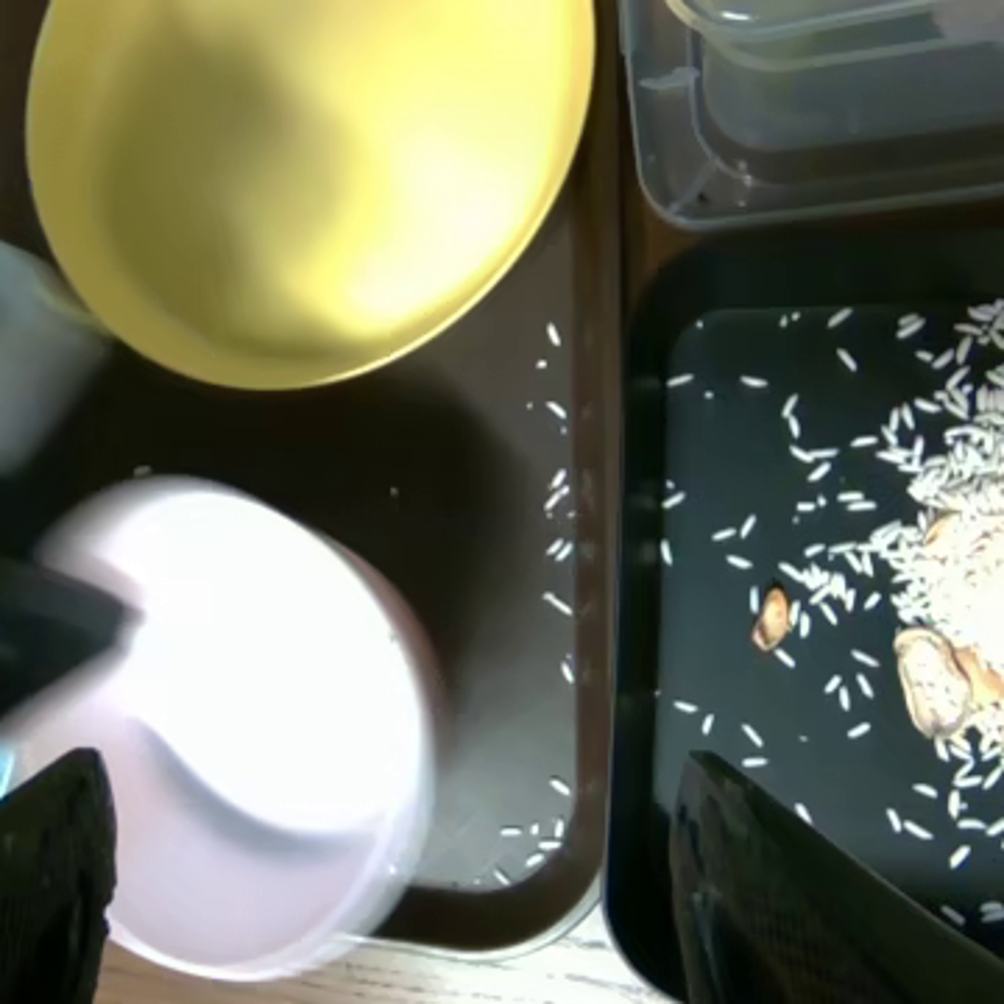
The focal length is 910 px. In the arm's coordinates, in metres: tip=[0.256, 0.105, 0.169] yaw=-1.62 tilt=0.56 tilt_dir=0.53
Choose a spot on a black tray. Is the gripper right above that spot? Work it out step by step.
Black tray: at (709, 333)
Spot straight below the gripper: (578, 638)
Error right in the image ≈ 0.036 m
Error up in the image ≈ 0.086 m
Image right, in the arm's axes = (cos(yaw), sin(yaw)) = (cos(-1.62), sin(-1.62)) = (-0.049, -0.999)
Image up, in the arm's axes = (-sin(yaw), cos(yaw)) = (0.999, -0.049)
Move = error right × image right + error up × image up = 0.036 × (-0.049, -0.999) + 0.086 × (0.999, -0.049) = (0.084, -0.040) m
Target = tip + move = (0.256, 0.105) + (0.084, -0.040) = (0.340, 0.065) m
Length of the move = √(0.084² + (-0.040)²) = 0.093 m
Lined up (within 0.02 m)? 0.093 ≥ 0.02, so no
